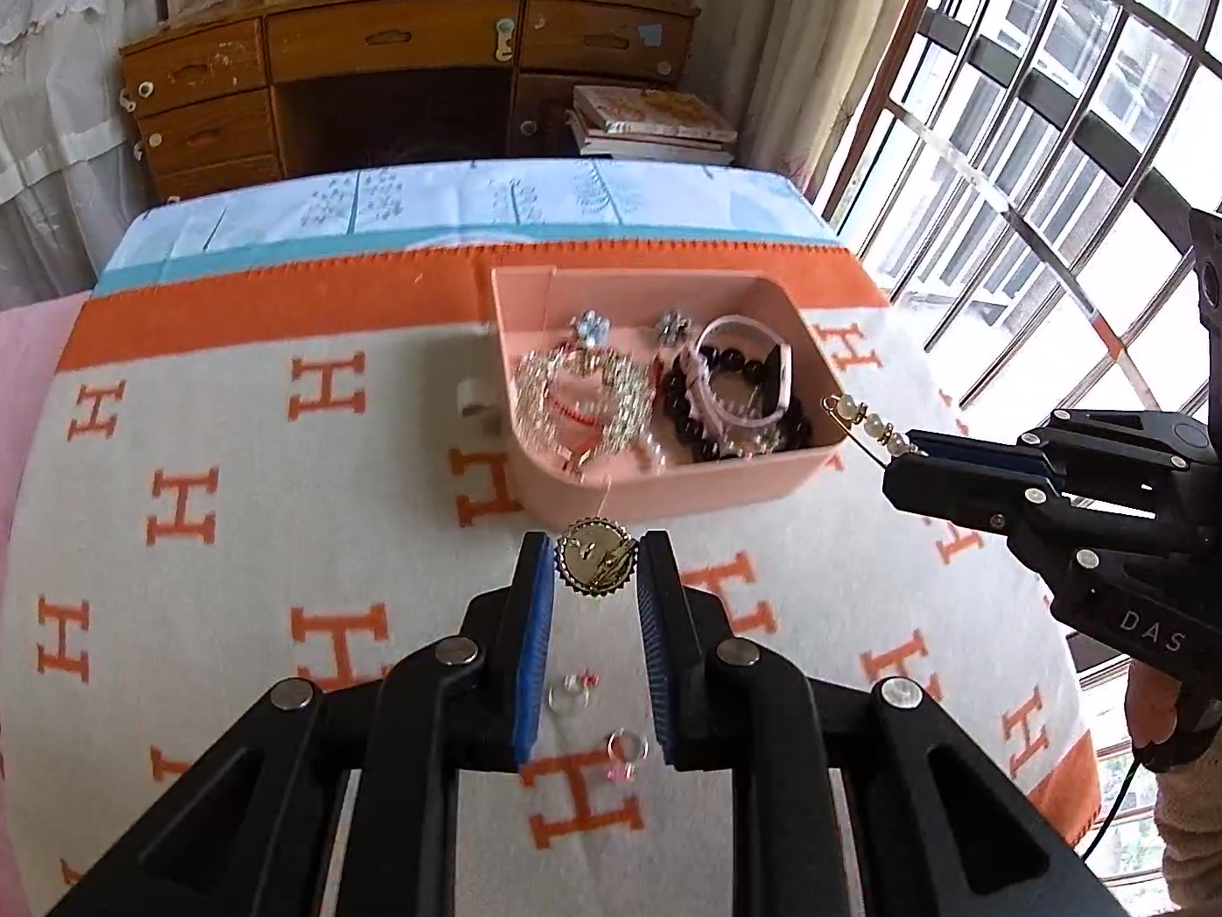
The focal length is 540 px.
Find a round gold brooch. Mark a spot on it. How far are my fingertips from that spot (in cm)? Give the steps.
Where the fingertips would meet: pixel (584, 555), depth ≈ 13.1 cm
Round gold brooch: pixel (596, 567), depth ≈ 12.6 cm
Forward = object depth − fingertip depth = 12.6 − 13.1 = -0.5 cm
Right of the fingertips ≈ 0.3 cm
Down from the fingertips ≈ 0.2 cm
Straight-line distance = √(forward² + right² + down²) = √((-0.5)² + 0.3² + 0.2²) = 0.6 cm
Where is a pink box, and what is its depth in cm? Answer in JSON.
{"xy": [677, 491], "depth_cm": 23.7}
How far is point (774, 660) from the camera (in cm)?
7.5
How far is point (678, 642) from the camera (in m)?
0.083
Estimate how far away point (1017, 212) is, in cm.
51.9
